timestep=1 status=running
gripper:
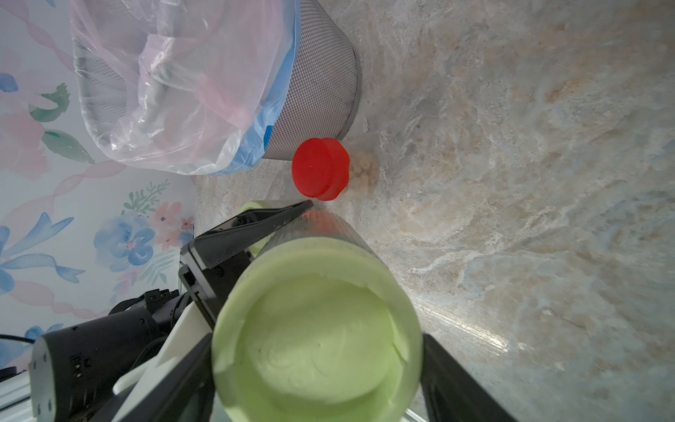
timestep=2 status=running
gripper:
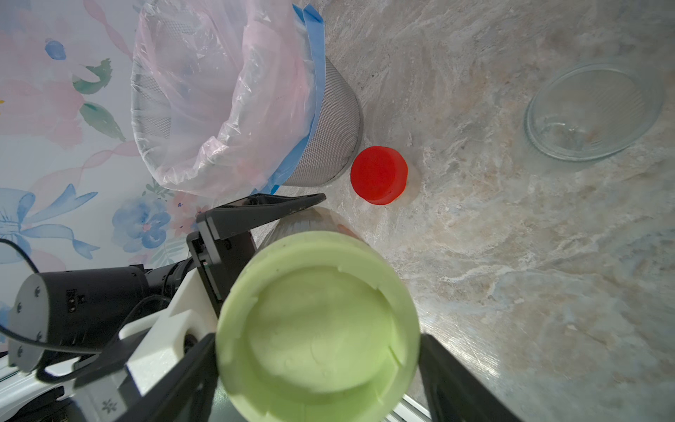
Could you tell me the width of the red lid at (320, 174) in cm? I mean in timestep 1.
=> 7.1
